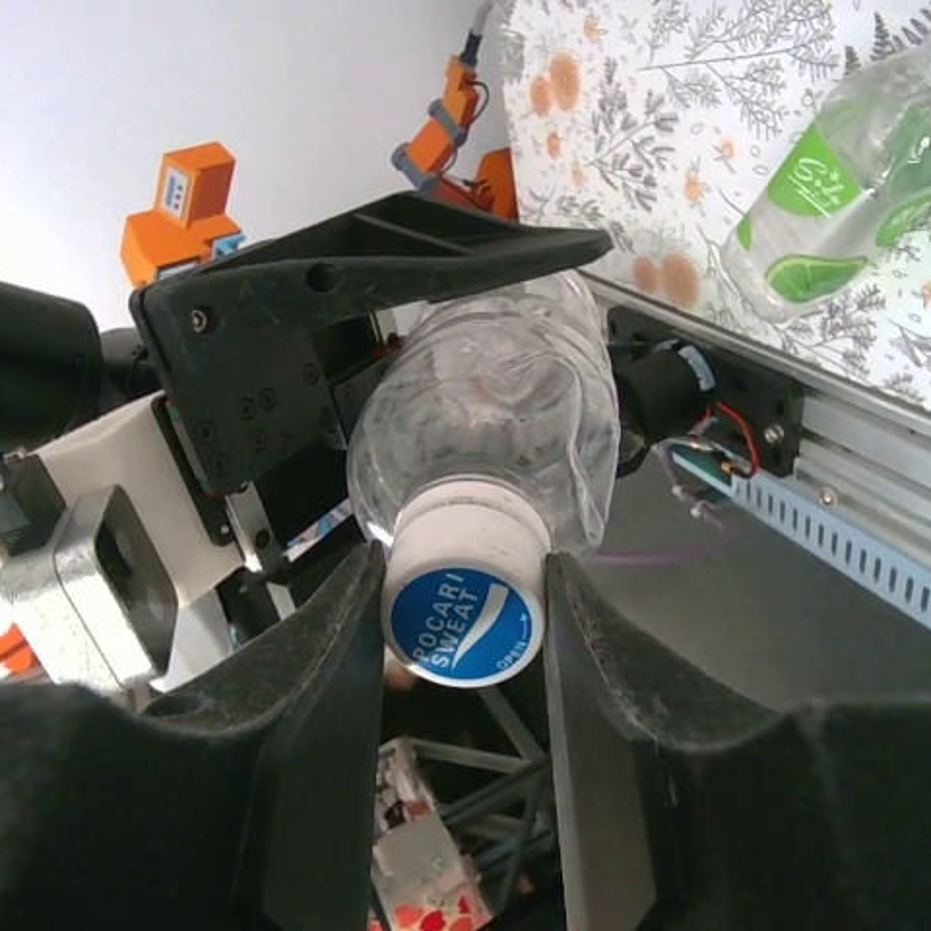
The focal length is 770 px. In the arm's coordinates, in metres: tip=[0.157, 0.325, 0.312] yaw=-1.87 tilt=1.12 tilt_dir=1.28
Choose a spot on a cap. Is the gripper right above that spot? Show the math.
Cap: pixel (464, 611)
Going straight down, the gripper lands: right of the picture
Offset right in the picture ≈ 0.018 m (as if seen from straight overhead; perspective puts the point's pixel left of the landing spot)
Offset up in the picture ≈ 0.016 m
Picture right, in the arm's axes = (cos(yaw), sin(yaw)) = (cos(-1.87), sin(-1.87)) = (-0.295, -0.956)
Picture up, in the arm's axes = (-sin(yaw), cos(yaw)) = (0.956, -0.295)
Move = offset right × picture right + offset up × picture up = 0.018 × (-0.295, -0.956) + 0.016 × (0.956, -0.295) = (0.010, -0.022) m
Goal = tip + move = (0.157, 0.325) + (0.010, -0.022) = (0.167, 0.303) m
Distance to move = √(0.010² + (-0.022)²) = 0.024 m
Lined up (within 0.02 m)? 0.024 ≥ 0.02, so no
